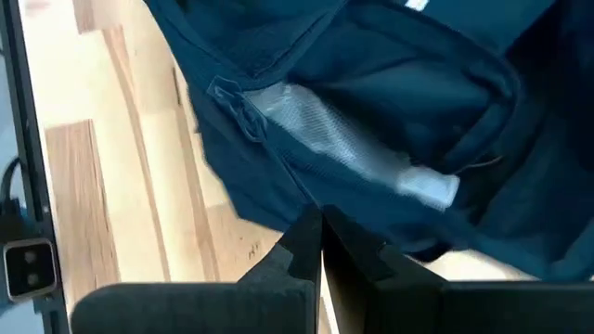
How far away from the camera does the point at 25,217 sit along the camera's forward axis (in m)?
0.270

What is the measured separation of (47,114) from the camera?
291mm

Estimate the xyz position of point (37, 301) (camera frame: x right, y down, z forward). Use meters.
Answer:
(-0.230, 0.120, 0.266)

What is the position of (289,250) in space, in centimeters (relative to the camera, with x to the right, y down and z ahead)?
(-0.2, 1.9, 7.0)

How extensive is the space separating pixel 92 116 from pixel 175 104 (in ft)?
0.267

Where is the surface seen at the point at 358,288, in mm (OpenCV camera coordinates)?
(14, 26, 65)

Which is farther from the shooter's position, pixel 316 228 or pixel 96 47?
pixel 96 47

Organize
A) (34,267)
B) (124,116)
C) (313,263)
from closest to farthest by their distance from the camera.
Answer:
(313,263) → (34,267) → (124,116)

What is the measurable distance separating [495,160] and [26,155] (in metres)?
0.434

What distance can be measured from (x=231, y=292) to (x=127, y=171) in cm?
29.7

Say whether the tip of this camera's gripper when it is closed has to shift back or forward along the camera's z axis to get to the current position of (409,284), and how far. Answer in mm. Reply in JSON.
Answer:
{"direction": "back", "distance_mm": 53}

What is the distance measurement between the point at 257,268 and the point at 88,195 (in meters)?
0.290

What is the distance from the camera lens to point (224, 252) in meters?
0.284

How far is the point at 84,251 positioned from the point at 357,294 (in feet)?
0.985

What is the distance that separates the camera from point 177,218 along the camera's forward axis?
0.285 metres

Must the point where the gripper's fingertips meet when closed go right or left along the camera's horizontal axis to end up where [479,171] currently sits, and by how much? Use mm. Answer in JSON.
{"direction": "right", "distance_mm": 152}

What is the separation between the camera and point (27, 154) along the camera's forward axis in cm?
28.5

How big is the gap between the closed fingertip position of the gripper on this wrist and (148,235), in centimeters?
23.2

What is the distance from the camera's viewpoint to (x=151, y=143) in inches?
11.54

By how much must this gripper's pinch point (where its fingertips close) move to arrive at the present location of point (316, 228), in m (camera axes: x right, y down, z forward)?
(-0.005, -0.002, -0.026)

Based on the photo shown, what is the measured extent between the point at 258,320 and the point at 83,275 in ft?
1.034

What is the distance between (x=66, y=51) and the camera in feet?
0.984

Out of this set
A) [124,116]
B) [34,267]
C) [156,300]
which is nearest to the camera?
[156,300]

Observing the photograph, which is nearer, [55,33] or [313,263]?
[313,263]

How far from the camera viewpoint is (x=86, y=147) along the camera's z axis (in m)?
0.289

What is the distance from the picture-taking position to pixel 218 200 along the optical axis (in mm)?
290

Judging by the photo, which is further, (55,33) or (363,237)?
(55,33)
